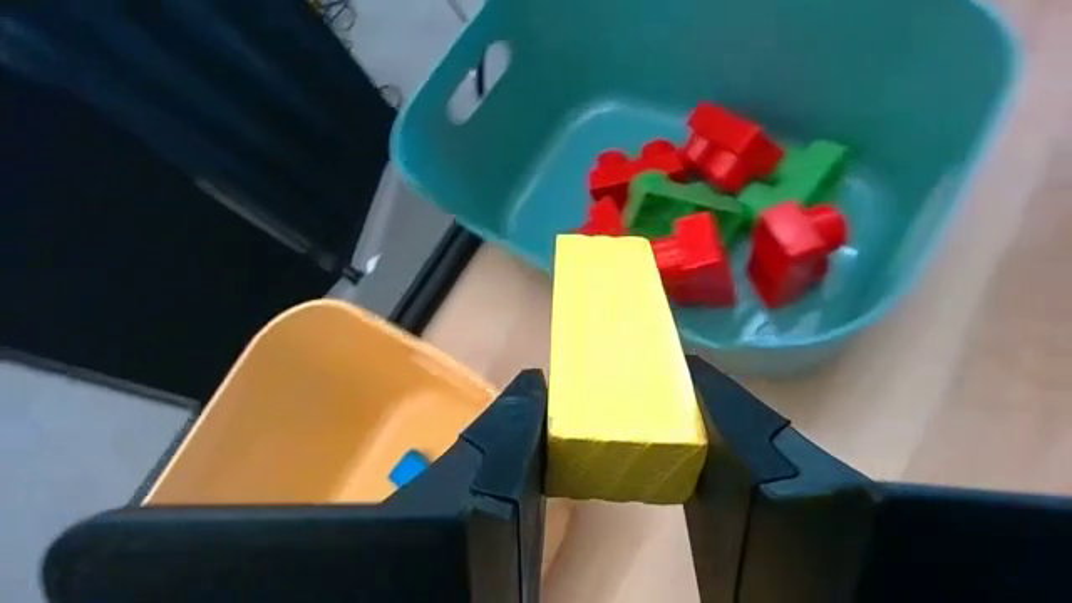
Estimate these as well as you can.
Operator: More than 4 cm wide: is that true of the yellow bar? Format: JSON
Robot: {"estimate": false}
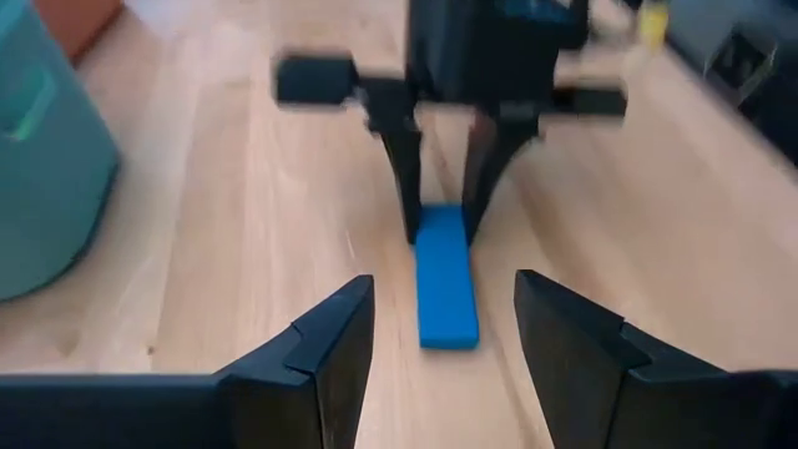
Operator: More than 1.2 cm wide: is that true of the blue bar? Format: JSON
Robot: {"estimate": true}
